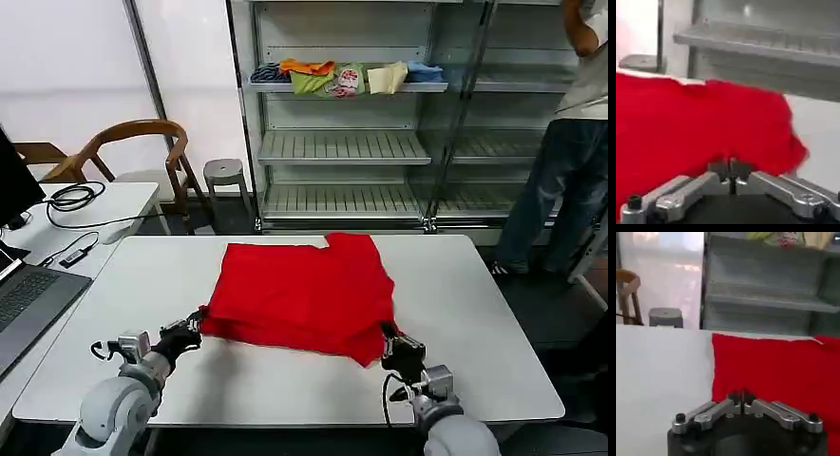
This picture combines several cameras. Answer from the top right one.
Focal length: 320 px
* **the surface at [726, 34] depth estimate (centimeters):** 143.9
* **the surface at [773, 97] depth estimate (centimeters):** 60.5
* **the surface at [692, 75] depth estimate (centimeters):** 177.1
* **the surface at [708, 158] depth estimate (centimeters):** 39.4
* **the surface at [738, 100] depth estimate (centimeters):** 57.7
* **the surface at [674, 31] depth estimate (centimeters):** 136.4
